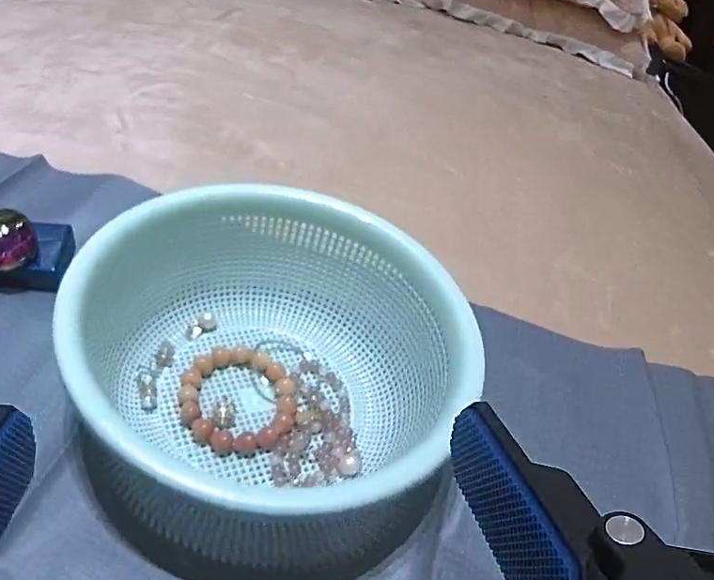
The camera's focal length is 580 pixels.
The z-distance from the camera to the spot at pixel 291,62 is 0.749 m.
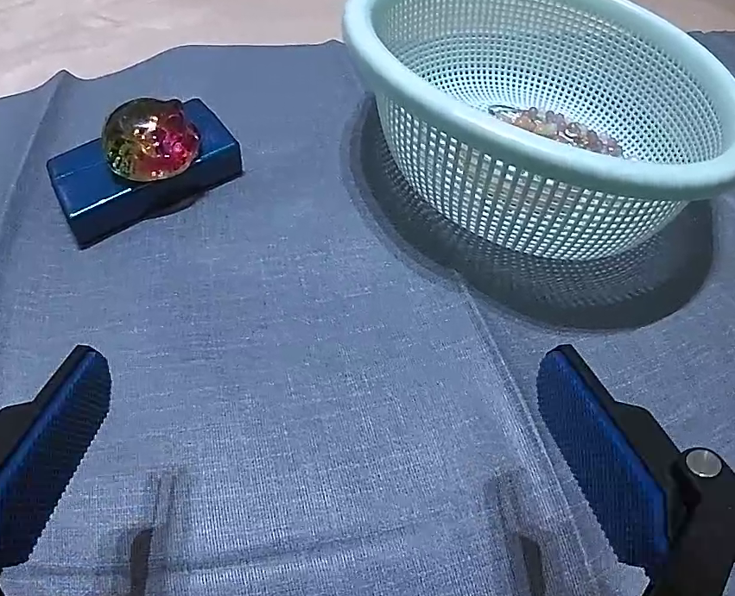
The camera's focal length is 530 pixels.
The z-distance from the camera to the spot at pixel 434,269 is 0.217 m.
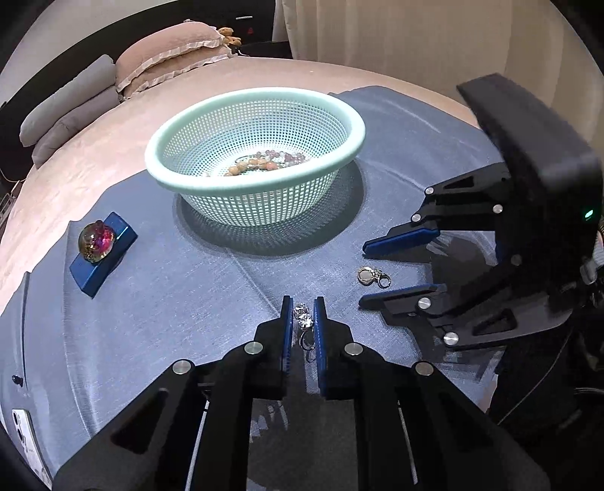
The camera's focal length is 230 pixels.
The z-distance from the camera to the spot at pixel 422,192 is 0.230 m.
